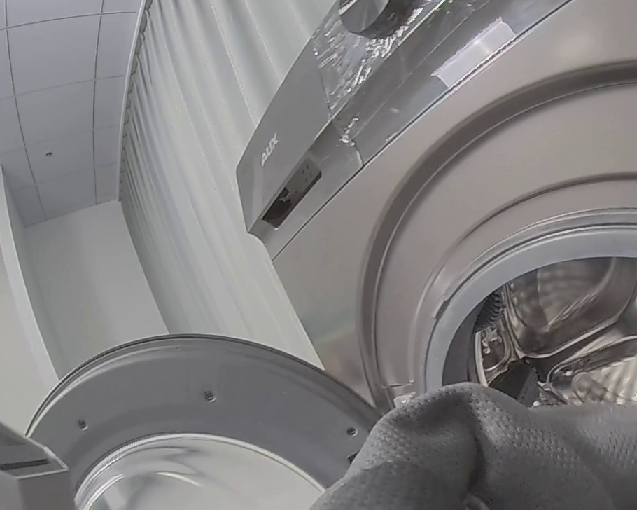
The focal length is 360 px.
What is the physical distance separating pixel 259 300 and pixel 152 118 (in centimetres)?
163.8

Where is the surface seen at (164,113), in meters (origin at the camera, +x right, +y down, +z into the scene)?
(-0.979, -0.865, 2.230)

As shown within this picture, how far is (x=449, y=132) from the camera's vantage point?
19.5 cm

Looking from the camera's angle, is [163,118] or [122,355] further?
[163,118]

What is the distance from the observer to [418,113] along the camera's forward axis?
20.6 cm

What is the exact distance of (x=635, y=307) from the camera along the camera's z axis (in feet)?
1.12

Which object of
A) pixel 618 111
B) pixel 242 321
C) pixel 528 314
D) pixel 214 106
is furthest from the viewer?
pixel 242 321

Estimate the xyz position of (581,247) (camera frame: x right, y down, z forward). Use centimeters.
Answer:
(12.9, -0.7, 15.0)

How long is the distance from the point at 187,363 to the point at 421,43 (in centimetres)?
29.7

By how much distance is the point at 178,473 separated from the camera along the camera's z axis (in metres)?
0.29

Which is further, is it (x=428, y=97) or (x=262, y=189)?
(x=262, y=189)

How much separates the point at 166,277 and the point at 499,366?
3.10 metres

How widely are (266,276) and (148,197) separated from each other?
6.273 feet

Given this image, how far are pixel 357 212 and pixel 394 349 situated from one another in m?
0.13

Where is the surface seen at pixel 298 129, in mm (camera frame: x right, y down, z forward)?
(-19, -102, 301)

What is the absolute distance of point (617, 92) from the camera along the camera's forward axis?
0.391 feet

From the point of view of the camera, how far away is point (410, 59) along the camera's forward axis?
19.6cm

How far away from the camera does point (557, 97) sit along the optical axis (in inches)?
5.63

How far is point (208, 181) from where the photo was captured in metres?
1.85

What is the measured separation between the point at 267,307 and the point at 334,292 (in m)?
1.36

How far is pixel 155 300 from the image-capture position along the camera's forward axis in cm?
394.7

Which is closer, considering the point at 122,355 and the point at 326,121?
the point at 326,121

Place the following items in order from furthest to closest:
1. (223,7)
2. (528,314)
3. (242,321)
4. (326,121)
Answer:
(242,321) > (223,7) > (528,314) > (326,121)
